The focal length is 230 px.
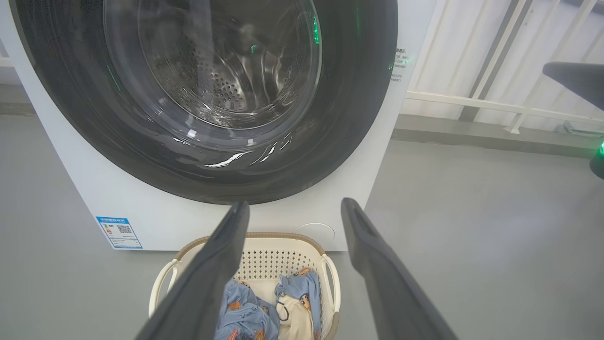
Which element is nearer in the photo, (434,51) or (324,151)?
(324,151)

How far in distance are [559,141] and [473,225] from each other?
3.740 feet

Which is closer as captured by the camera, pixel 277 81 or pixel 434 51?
pixel 277 81

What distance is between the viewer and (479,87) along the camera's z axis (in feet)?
3.987

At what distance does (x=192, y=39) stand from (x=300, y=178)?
27.1 cm

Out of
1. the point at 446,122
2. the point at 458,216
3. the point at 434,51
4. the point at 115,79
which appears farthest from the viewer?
the point at 446,122

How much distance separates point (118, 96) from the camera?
1.076 ft

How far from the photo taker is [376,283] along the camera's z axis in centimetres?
7.2

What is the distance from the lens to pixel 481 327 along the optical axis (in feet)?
1.586

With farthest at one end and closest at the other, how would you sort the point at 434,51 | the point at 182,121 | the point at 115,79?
the point at 434,51 → the point at 182,121 → the point at 115,79

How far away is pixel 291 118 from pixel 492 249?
0.725 metres

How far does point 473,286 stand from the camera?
1.851 ft

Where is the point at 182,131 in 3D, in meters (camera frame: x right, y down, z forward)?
(-0.204, -0.059, 0.397)

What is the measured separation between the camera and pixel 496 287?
56.7 cm

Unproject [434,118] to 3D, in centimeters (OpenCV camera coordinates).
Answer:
(81.3, -28.5, 141.6)

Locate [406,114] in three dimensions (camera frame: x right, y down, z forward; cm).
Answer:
(63.8, -30.5, 140.7)

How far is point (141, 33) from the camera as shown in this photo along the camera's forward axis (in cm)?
31.8

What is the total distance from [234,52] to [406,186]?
0.789 m

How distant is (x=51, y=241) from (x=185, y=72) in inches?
22.50

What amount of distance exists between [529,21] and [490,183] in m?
0.818

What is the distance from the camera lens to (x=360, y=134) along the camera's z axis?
14.03 inches

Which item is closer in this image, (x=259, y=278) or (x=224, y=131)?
(x=224, y=131)

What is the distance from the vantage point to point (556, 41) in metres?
1.068
